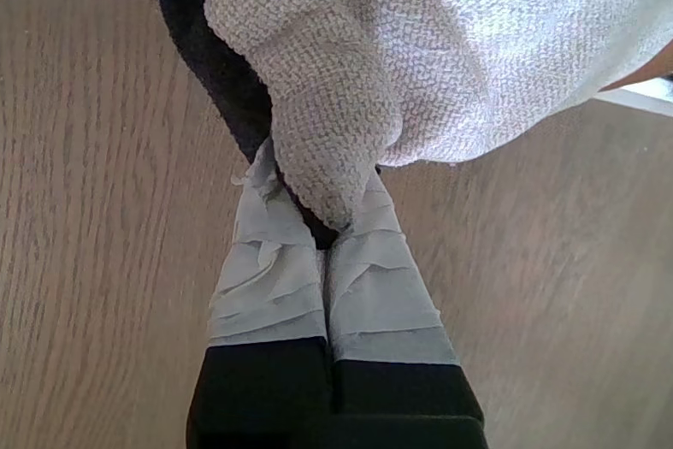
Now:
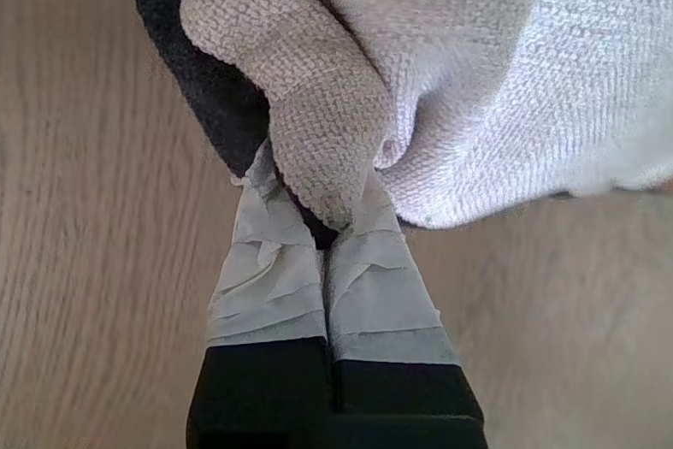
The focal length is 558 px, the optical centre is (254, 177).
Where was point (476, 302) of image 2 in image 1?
[428, 282]
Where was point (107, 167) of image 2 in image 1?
[73, 178]
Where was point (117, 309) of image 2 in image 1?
[88, 312]
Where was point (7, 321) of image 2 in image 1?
out of view
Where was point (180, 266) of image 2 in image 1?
[148, 268]
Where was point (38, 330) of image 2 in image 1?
[12, 338]
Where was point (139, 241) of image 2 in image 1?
[108, 247]
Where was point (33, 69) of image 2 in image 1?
out of view
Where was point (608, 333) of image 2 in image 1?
[549, 302]
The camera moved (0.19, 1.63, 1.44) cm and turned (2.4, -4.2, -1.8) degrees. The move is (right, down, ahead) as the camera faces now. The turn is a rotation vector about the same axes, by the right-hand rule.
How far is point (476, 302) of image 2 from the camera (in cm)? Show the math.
In image 1: (428, 282)
Lens distortion: small
With the camera's turn undone = (428, 282) rotated by (-2.4, 4.2, 1.8) degrees = (472, 316)
Disparity in y = 316 - 302 = 14 px
Pixels from centre = 316 - 177 = 139 px
Depth = (focal length · move down - pixels from centre · move ahead) / disparity = (558 · 1.63 - 139 · 1.44) / 14 = (909.54 - 200.16) / 14 = 709.38 / 14 = 50.7 cm
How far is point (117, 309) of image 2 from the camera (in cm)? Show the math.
In image 1: (88, 312)
Lens distortion: small
With the camera's turn undone = (88, 312) rotated by (-2.4, 4.2, 1.8) degrees = (126, 330)
Disparity in y = 330 - 309 = 21 px
Pixels from centre = 330 - 177 = 153 px
Depth = (focal length · move down - pixels from centre · move ahead) / disparity = (558 · 1.63 - 153 · 1.44) / 21 = (909.54 - 220.32) / 21 = 689.22 / 21 = 32.8 cm
